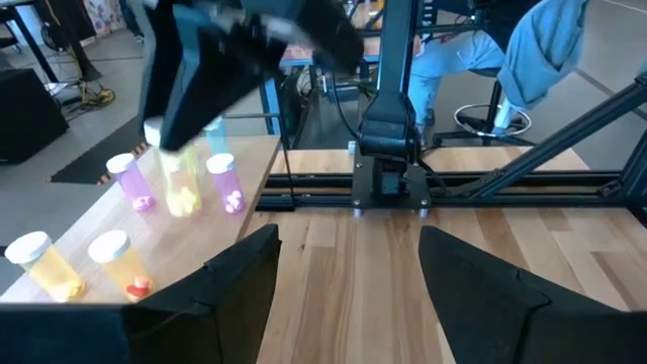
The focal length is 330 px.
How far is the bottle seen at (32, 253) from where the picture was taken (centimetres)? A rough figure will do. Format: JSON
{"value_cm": 25}

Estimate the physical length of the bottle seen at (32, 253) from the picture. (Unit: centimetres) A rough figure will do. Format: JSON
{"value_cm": 7}

